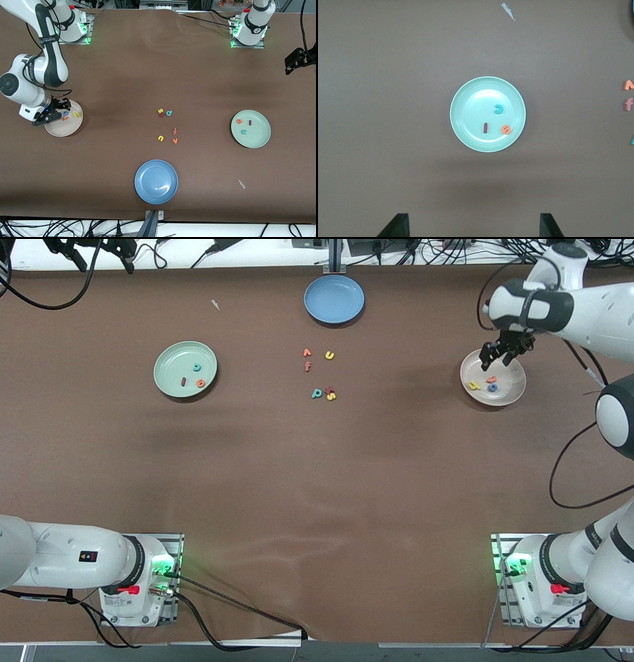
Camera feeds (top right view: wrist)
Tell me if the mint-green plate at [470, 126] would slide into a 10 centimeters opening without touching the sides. no
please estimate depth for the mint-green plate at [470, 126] about 60 centimeters
